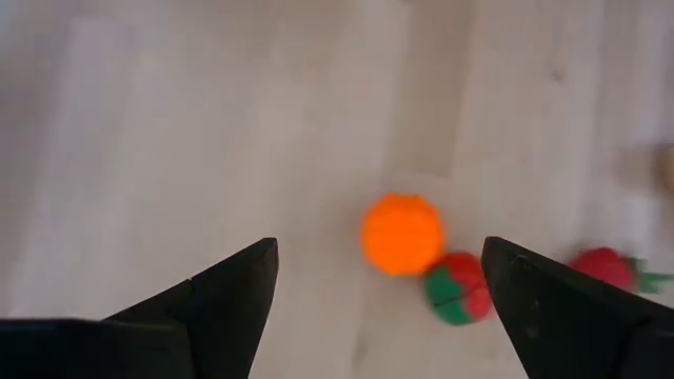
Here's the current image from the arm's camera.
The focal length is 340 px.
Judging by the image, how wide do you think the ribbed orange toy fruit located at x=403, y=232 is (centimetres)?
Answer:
The ribbed orange toy fruit located at x=403, y=232: about 4.7 centimetres.
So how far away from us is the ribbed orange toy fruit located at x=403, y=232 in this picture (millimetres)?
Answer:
The ribbed orange toy fruit located at x=403, y=232 sits about 195 millimetres away.
